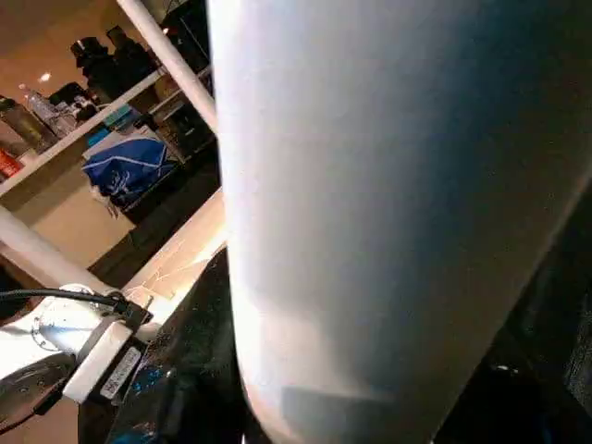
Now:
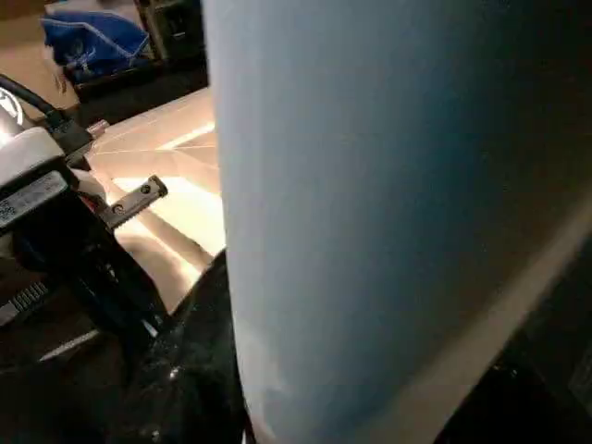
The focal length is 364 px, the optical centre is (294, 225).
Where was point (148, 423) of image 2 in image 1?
on the gripper
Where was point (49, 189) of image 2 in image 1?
[131, 357]
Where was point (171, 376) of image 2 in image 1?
on the gripper
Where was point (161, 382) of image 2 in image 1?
on the gripper
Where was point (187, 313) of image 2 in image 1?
on the gripper
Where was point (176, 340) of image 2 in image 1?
on the gripper
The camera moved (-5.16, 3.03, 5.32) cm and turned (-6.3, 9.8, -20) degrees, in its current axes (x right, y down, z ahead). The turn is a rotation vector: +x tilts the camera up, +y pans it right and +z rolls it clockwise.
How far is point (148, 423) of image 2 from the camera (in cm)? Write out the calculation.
In image 1: it moves with the camera, so can't triangulate
Depth ≈ 5.5 cm
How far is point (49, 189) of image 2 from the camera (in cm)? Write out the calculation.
In image 1: (131, 357)
Lens distortion: small
Without the rotation = (131, 357) rotated by (6.3, -9.8, 20) degrees = (23, 246)
Parallax in y = 246 - 189 = 57 px
Pixels from centre = 246 - 225 = 21 px
Depth = (focal length * move down - pixels from centre * move ahead) / parallax = (364 * 3.03 - 21 * 5.32) / 57 = (1102.92 - 111.72) / 57 = 991.2 / 57 = 17.4 cm
